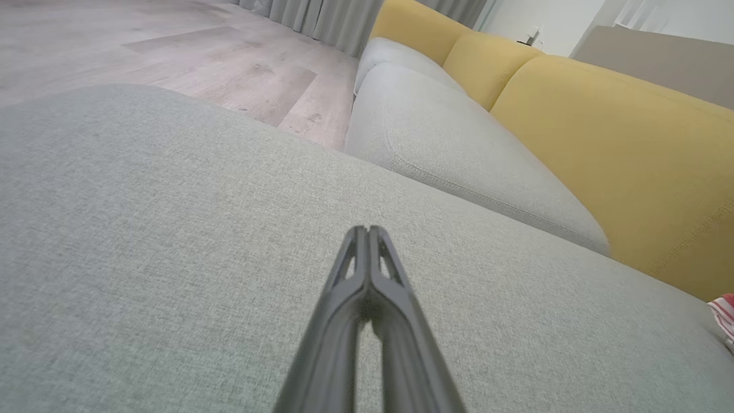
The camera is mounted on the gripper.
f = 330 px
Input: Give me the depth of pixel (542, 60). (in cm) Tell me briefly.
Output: The camera is separated from pixel (542, 60) by 137.2 centimetres.
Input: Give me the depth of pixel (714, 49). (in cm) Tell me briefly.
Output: The camera is separated from pixel (714, 49) by 96.6 centimetres.
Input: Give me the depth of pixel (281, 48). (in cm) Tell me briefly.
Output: The camera is separated from pixel (281, 48) by 239.9 centimetres.
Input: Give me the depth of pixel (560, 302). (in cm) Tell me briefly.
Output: The camera is separated from pixel (560, 302) by 28.9 centimetres.
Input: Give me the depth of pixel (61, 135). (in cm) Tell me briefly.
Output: The camera is separated from pixel (61, 135) by 23.4 centimetres.
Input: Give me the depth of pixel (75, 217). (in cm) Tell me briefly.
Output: The camera is separated from pixel (75, 217) by 17.7 centimetres.
